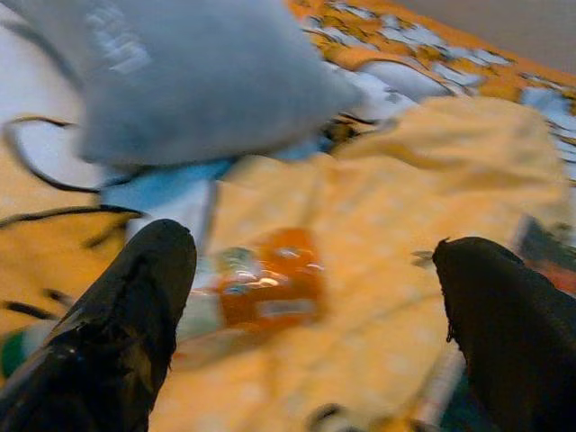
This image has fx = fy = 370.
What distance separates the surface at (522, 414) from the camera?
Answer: 6.7 centimeters.
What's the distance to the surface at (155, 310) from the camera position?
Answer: 7.4 centimeters.
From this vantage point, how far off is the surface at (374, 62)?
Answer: 45.9 centimeters.
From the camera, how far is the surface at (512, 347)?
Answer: 7.0 centimeters.
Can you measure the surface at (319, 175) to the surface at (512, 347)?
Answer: 27.5 centimeters.
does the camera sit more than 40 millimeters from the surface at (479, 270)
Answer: Yes.
